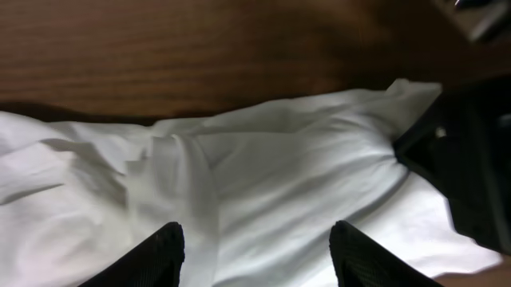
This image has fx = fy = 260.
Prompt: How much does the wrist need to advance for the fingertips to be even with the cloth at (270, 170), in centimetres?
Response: About 8.6 centimetres

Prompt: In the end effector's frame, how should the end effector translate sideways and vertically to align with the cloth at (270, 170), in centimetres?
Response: Right by 0.9 centimetres, down by 2.5 centimetres

